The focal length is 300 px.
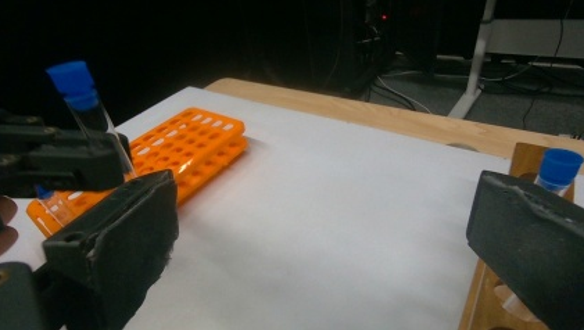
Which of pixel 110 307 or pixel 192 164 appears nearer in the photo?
pixel 110 307

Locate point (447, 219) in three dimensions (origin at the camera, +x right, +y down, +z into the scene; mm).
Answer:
(149, 53, 289)

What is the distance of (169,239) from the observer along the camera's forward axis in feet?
0.269

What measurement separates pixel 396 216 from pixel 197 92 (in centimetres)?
49.6

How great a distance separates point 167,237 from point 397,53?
7.487ft

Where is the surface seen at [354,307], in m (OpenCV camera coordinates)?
(0.050, 0.113, 0.240)

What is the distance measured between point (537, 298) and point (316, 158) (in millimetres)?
332

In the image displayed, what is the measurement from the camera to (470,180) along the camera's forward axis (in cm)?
32.2

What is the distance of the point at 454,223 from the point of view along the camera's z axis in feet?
0.932

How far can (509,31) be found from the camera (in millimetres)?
1331

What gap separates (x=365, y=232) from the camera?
0.293 m

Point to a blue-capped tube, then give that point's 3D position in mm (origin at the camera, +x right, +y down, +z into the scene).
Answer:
[52, 201], at (-209, 32, 259)

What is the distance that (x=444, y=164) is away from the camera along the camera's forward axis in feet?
1.143

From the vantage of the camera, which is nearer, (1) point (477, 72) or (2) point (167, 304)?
(2) point (167, 304)

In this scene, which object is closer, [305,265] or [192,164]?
[305,265]

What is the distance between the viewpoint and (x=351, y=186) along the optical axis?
34.5cm

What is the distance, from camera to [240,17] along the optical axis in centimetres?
156.0

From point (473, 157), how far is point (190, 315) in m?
0.340

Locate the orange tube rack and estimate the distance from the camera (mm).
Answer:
[185, 147], 377 mm
